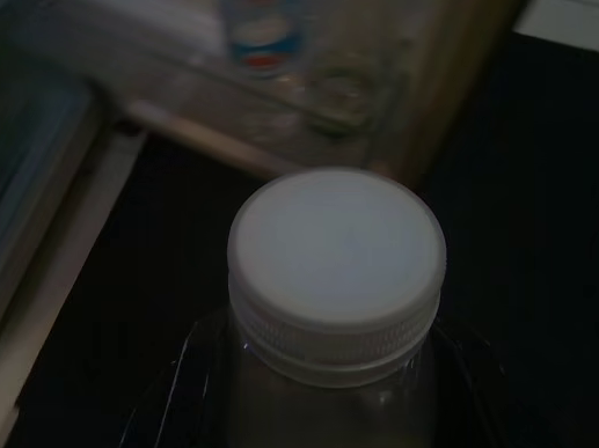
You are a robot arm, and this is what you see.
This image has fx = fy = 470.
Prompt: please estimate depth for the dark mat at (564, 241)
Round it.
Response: 0.44 m

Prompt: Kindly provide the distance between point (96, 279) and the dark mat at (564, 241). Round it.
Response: 0.43 m

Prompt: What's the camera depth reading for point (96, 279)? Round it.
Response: 0.41 m

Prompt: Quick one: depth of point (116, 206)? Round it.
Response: 0.44 m

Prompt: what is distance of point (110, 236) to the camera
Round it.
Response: 0.43 m

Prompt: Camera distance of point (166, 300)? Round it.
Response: 0.41 m

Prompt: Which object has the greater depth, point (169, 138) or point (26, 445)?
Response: point (169, 138)

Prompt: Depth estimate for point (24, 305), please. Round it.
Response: 0.40 m

